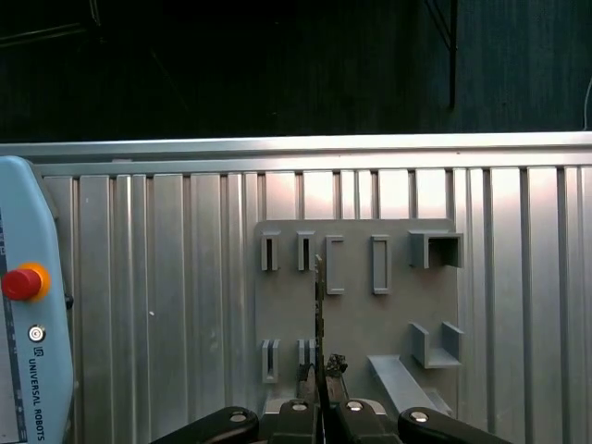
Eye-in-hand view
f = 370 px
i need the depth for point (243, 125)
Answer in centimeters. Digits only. 120.5
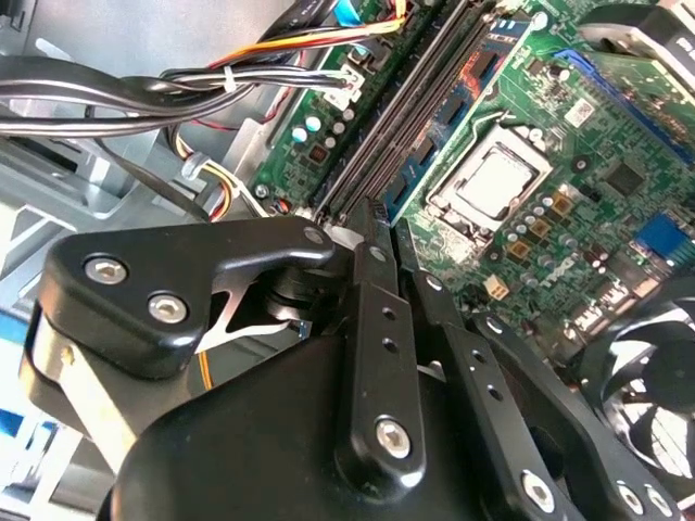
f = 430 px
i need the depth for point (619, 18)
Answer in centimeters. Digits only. 16.6
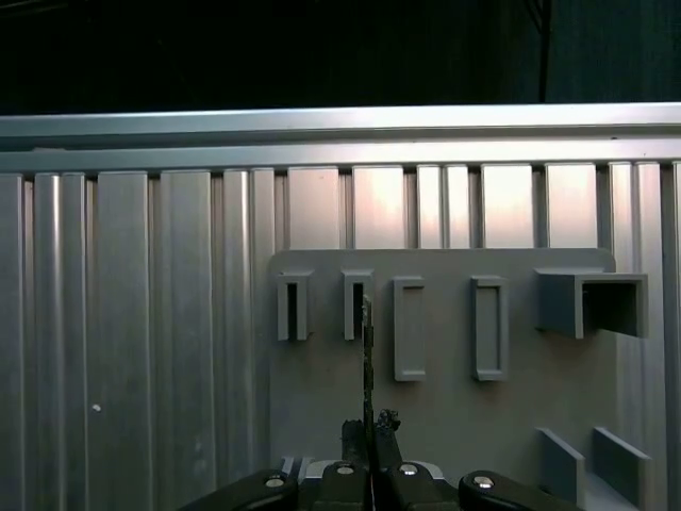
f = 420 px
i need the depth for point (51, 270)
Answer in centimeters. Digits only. 25.7
